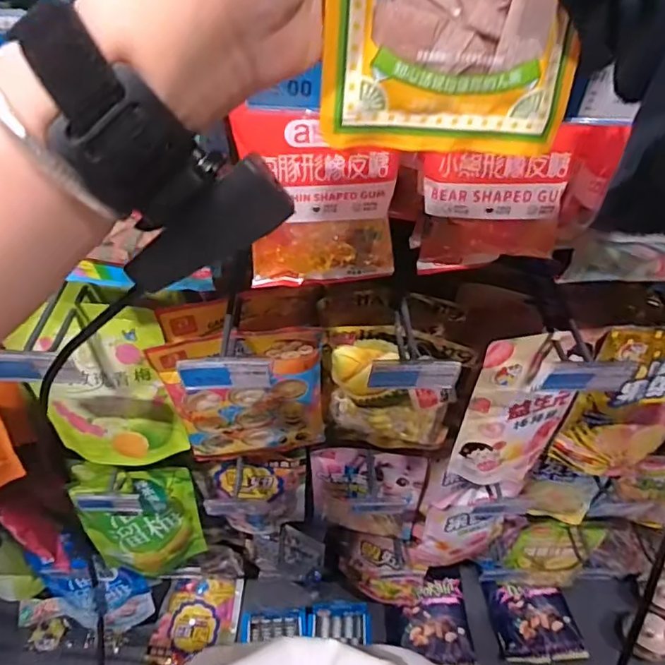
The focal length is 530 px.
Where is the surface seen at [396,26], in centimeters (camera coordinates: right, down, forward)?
(2.3, -11.2, 19.5)

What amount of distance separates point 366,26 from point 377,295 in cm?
44.0

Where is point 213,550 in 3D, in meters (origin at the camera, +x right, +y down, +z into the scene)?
(-0.242, 0.444, 1.087)

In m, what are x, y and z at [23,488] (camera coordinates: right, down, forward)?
(-0.491, 0.247, 0.849)

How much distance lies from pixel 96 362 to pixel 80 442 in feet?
0.47

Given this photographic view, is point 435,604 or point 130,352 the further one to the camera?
point 435,604

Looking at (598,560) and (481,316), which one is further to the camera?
(598,560)

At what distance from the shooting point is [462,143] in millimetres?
221

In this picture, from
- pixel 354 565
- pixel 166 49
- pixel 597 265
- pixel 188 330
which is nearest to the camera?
pixel 166 49

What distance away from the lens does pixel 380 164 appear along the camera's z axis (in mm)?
386

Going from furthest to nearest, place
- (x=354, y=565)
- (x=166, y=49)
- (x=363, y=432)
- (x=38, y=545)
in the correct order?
1. (x=354, y=565)
2. (x=38, y=545)
3. (x=363, y=432)
4. (x=166, y=49)

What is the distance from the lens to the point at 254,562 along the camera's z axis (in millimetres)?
1224

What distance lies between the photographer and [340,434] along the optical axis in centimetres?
75.9

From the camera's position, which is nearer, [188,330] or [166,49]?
[166,49]

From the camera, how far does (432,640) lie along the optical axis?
1.18 metres

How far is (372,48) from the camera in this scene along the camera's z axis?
0.20m

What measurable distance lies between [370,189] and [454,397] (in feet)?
1.07

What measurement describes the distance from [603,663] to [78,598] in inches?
47.34

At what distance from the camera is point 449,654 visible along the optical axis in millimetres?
1174

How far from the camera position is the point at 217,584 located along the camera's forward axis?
4.050 feet

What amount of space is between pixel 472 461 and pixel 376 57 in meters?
0.57

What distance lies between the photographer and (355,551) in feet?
3.71

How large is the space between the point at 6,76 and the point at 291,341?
1.387ft
